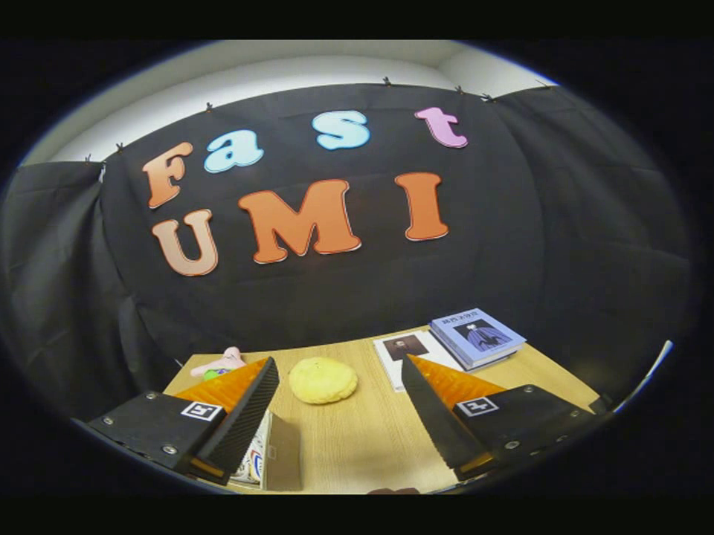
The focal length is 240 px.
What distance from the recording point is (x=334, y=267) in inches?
31.90

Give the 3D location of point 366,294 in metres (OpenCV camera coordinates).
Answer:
(0.033, 0.109, 0.847)

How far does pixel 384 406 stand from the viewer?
0.482 m

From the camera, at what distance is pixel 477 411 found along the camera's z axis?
0.243 feet

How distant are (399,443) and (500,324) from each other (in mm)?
511

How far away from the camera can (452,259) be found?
859 mm

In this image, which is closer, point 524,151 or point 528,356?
point 528,356

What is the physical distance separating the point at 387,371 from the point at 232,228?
703 mm

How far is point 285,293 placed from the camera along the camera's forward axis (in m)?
0.808

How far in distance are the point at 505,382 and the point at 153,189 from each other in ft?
4.424

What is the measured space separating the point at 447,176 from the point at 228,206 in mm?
771

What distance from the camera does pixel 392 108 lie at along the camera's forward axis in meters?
0.699

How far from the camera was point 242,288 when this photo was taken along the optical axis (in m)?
0.783

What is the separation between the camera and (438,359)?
0.629m

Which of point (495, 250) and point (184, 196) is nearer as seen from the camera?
point (184, 196)

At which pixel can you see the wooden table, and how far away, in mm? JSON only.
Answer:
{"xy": [369, 439], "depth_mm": 379}

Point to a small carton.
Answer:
(272, 457)

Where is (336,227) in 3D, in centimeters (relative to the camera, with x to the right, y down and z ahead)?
(-6.5, -15.1, 77.9)

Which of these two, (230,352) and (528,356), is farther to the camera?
(230,352)
